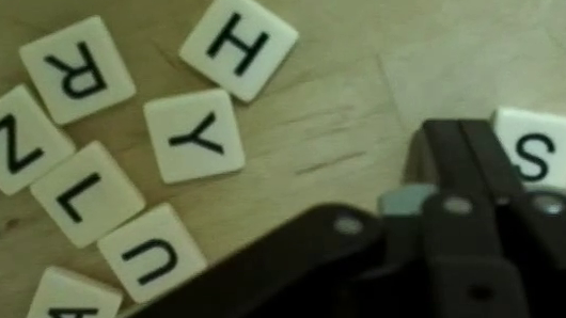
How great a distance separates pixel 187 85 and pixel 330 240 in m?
0.07

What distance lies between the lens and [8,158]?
172 mm

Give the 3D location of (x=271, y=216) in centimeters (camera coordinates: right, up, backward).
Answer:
(-0.2, -1.3, -18.0)

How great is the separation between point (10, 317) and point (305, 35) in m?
0.10

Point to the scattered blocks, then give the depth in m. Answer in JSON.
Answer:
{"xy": [195, 137], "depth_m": 0.169}

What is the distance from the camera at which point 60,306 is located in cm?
18.5

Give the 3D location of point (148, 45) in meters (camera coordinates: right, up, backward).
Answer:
(-0.029, 0.024, -0.167)

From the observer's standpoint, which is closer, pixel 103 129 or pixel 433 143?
pixel 433 143

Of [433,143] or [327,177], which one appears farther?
[327,177]

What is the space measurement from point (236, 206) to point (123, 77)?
39 mm

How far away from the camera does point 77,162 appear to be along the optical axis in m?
0.17

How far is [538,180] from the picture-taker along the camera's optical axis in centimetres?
17.6

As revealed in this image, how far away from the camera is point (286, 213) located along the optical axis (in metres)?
0.18

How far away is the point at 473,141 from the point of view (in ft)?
0.50

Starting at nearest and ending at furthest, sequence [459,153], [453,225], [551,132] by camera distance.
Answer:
[453,225] < [459,153] < [551,132]

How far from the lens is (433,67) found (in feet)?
0.55

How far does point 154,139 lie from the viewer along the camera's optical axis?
17.0cm

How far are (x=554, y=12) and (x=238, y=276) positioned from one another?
9.6cm
